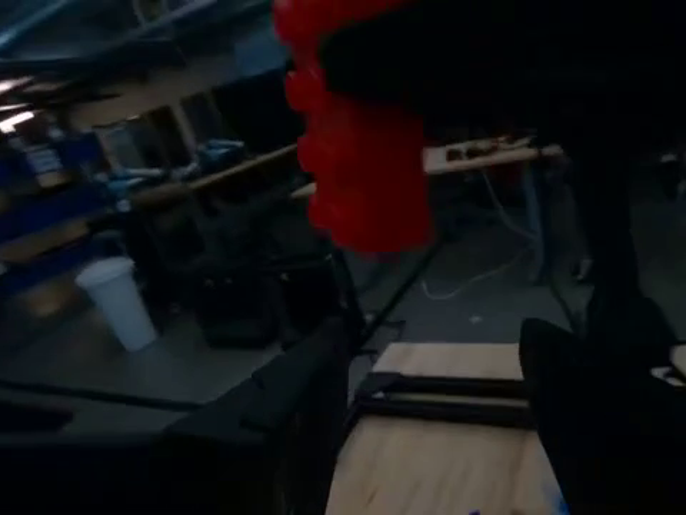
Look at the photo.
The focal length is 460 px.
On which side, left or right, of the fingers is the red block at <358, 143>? left
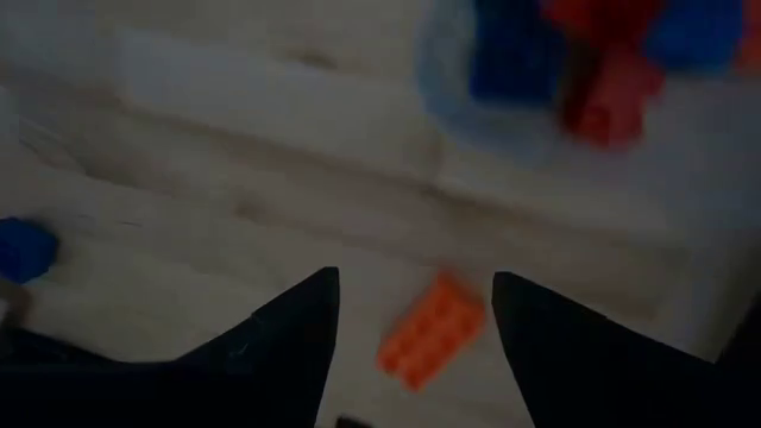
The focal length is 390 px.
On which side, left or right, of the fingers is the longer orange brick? right
